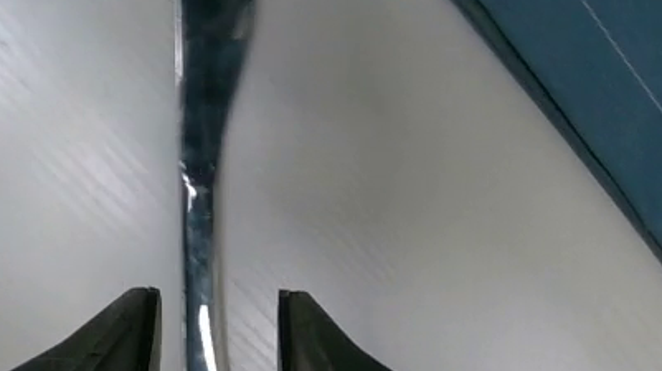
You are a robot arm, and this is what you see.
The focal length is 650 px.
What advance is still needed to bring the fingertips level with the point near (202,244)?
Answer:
4.9 cm
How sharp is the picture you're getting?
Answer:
It's rather soft and blurry, with little fine detail.
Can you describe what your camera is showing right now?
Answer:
A shiny metal utensil-like object runs down the left side of a pale grey surface, with two dark gripper fingertips at the bottom edge and a dark blue object in the upper right corner.
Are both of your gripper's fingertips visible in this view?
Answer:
Yes, both are visible.
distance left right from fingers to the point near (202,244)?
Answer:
left: 0.8 cm
